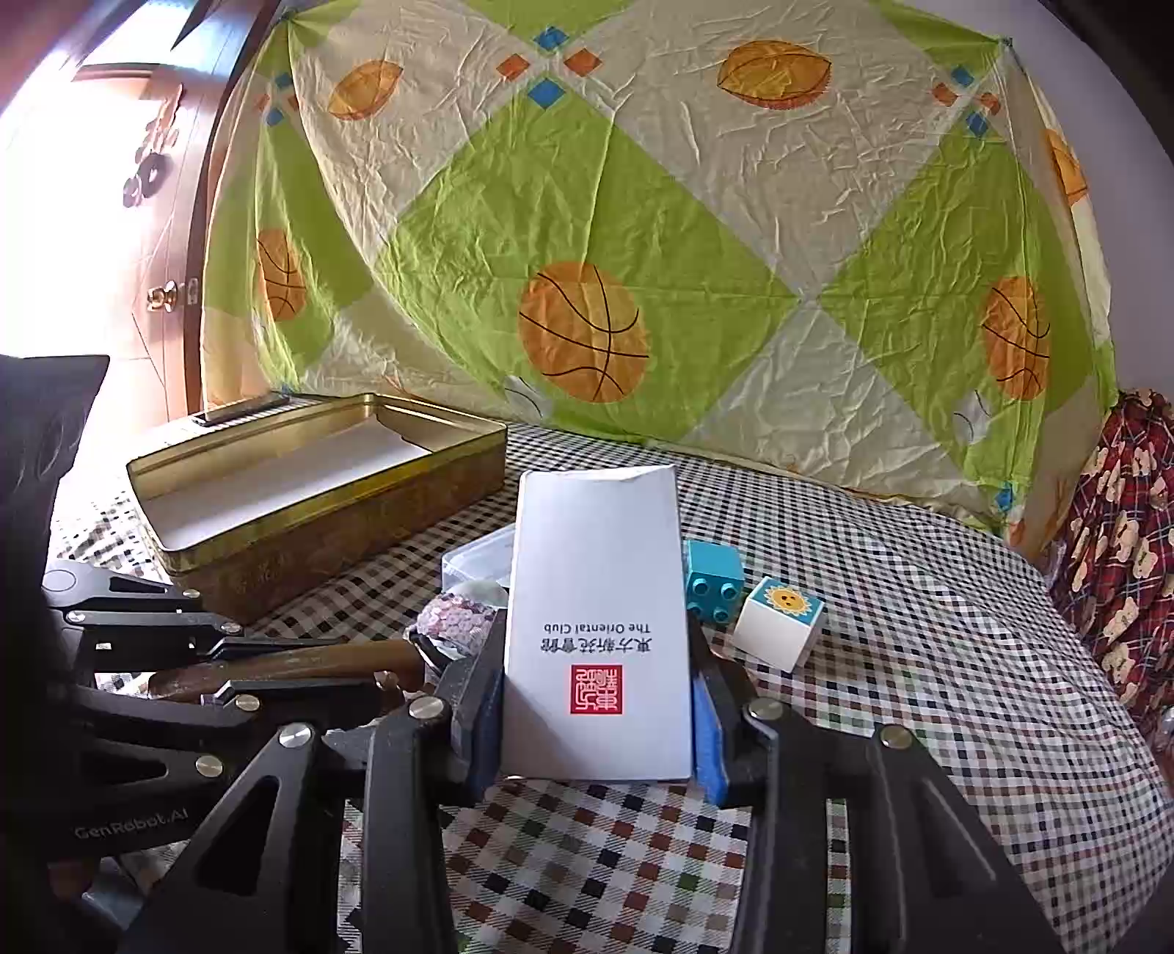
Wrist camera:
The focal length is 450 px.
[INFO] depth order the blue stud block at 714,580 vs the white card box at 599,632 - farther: blue stud block
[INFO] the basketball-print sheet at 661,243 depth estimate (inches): 16.6
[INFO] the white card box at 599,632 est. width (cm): 3.9
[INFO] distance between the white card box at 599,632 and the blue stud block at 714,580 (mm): 155
